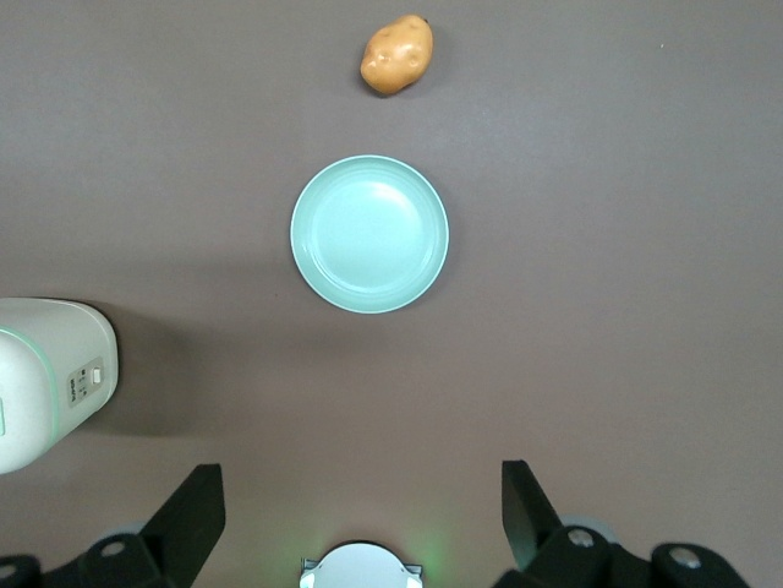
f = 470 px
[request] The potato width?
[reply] 0.092 m
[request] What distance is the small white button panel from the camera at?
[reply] 0.572 m
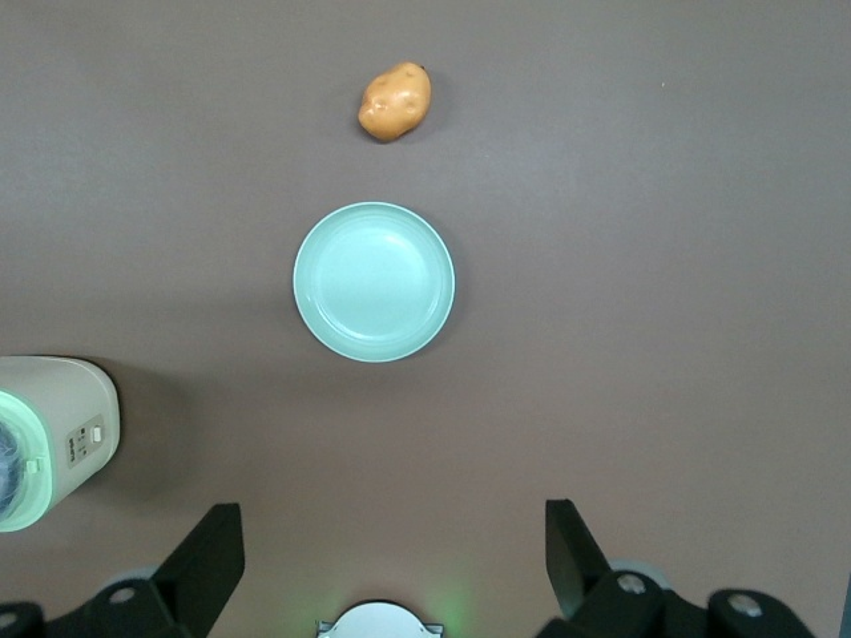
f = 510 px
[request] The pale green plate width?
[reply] 0.201 m
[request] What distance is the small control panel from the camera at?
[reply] 0.589 m
